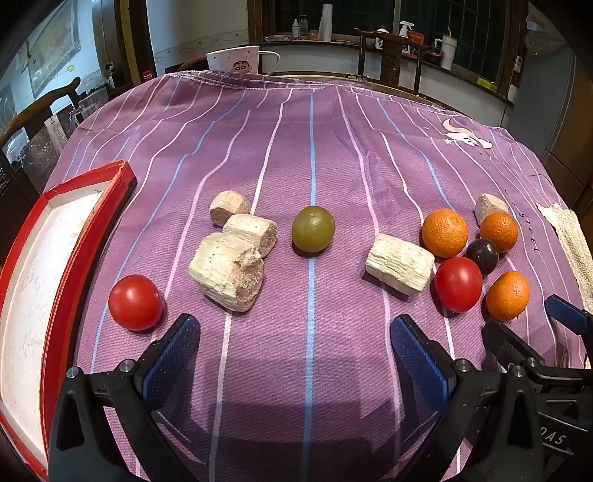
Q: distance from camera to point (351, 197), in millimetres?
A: Approx. 164 millimetres
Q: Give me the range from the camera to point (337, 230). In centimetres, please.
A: Approx. 14.6 centimetres
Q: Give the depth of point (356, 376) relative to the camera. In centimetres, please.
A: Approx. 9.3 centimetres
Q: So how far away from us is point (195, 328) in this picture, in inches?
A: Approx. 4.0 inches
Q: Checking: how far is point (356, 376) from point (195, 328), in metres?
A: Approx. 0.082 metres
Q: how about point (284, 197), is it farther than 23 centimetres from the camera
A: No
